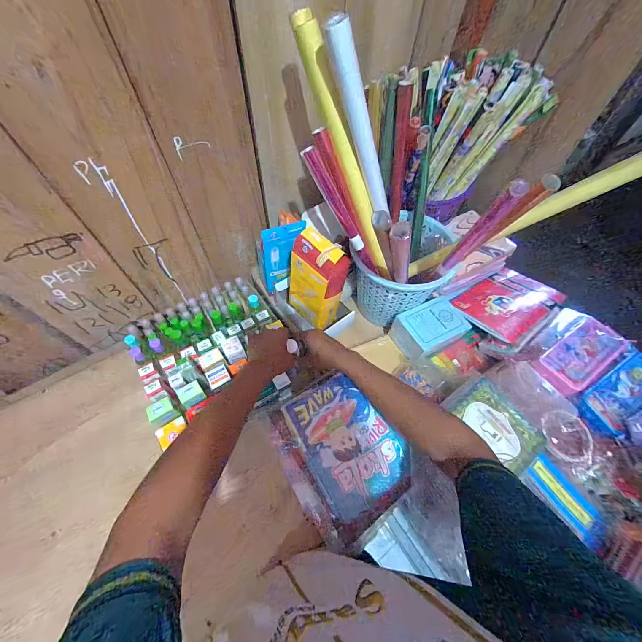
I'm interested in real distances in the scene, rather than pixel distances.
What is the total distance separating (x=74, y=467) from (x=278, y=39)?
0.928 m

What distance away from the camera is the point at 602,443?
537 mm

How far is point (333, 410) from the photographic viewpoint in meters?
0.537

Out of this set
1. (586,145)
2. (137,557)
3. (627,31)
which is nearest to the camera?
(137,557)

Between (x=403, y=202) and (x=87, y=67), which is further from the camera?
(x=403, y=202)

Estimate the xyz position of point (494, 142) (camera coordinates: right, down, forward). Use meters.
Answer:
(0.360, -0.371, 0.590)

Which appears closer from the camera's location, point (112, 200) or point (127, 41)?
point (127, 41)

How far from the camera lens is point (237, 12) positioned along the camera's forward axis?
1.439 ft

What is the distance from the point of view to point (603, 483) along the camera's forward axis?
522 millimetres

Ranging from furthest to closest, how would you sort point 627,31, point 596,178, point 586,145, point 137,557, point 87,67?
point 586,145, point 627,31, point 596,178, point 87,67, point 137,557

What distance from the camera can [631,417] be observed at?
0.513 metres

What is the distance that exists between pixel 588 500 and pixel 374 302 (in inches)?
21.25

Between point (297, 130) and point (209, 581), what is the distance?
899 mm

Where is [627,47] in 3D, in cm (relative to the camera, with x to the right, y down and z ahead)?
(56.4, -50.3, 52.3)

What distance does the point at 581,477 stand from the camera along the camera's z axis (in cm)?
53.3

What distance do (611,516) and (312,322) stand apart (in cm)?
65.4

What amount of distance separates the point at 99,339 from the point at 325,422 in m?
0.602

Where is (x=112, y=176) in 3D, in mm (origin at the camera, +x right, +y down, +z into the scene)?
(-368, -254, 502)

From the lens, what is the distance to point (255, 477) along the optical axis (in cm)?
58.8

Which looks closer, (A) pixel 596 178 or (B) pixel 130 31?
(B) pixel 130 31

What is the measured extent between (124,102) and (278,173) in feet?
1.024

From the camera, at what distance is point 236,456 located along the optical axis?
604 mm

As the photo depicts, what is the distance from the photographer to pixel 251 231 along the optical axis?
0.753 meters
